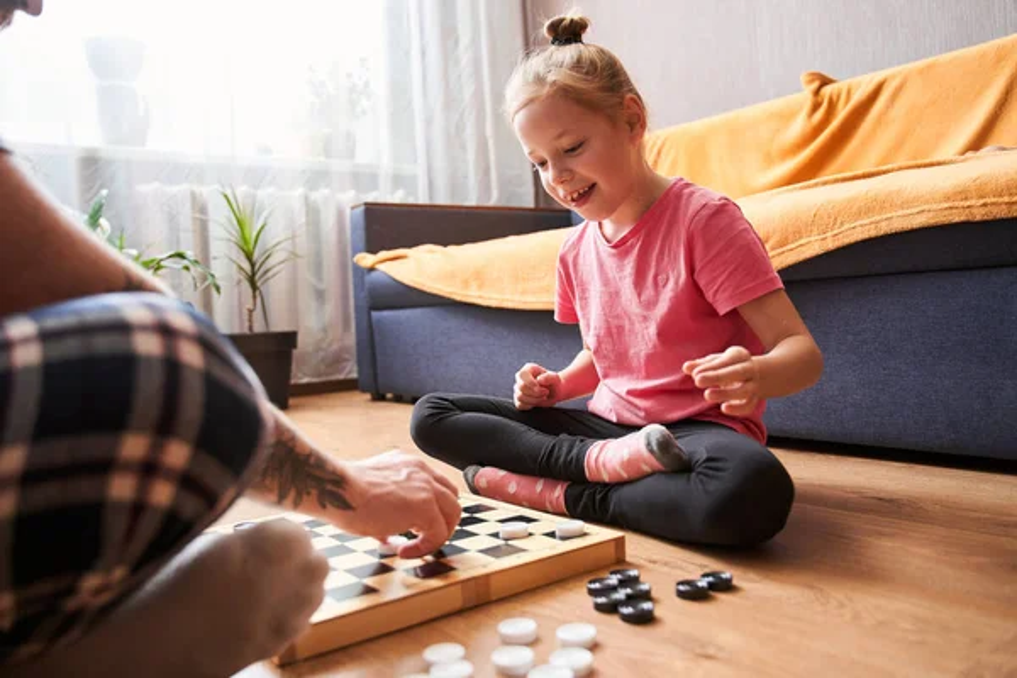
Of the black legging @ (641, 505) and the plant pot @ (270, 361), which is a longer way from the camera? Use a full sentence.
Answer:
Comparing how far the black legging @ (641, 505) and the plant pot @ (270, 361) are from the camera, the farther is the plant pot.
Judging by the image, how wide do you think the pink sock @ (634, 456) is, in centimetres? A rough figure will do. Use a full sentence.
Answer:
The physical width of the pink sock @ (634, 456) comes out to 6 cm.
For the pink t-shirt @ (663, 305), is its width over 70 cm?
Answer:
no
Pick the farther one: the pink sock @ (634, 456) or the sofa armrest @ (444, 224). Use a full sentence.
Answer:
Of the pink sock @ (634, 456) and the sofa armrest @ (444, 224), the more remote from the camera is the sofa armrest.
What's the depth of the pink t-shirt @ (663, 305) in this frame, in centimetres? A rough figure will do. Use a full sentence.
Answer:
From the viewpoint of this photo, the pink t-shirt @ (663, 305) is 194 cm away.
